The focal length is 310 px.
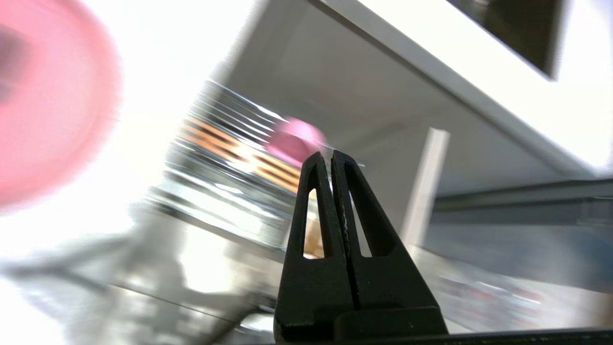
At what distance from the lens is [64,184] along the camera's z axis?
264 mm
